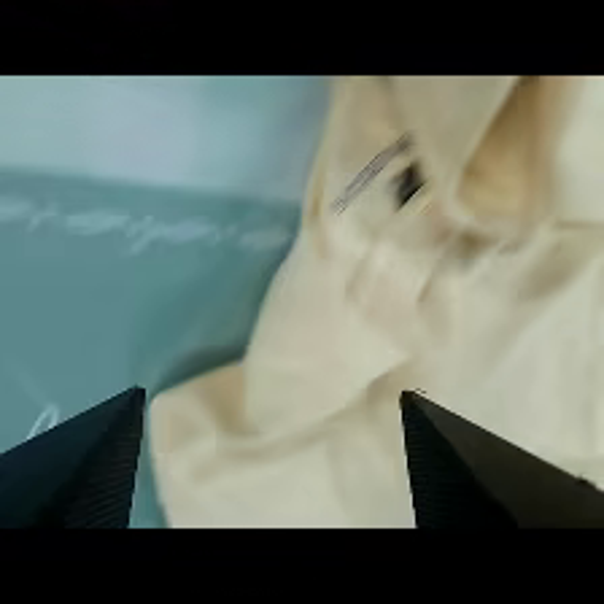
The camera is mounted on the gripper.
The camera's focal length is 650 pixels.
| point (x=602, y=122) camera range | 13 inches |
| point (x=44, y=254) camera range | 10 inches |
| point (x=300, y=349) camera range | 12 inches |
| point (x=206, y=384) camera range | 11 inches |
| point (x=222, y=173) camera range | 10 inches |
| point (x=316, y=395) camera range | 12 inches |
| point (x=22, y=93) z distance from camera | 9 inches |
